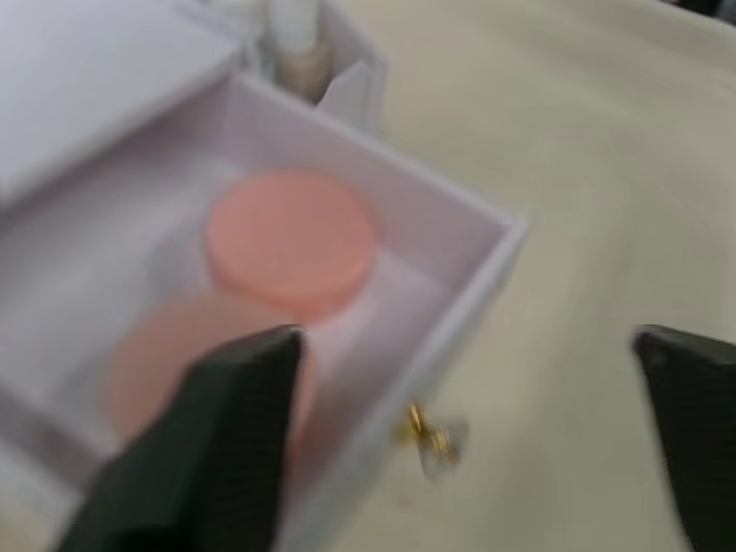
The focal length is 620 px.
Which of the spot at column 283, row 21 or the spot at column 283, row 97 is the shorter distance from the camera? The spot at column 283, row 97, by the look of it.
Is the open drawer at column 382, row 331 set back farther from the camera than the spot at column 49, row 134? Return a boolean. True
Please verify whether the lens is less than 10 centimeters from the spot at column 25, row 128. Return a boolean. False
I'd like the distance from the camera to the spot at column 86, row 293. Depth: 19.2 centimeters.
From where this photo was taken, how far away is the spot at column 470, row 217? 20.5 centimeters, roughly.
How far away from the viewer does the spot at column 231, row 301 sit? I'd estimate 17.9 centimeters.
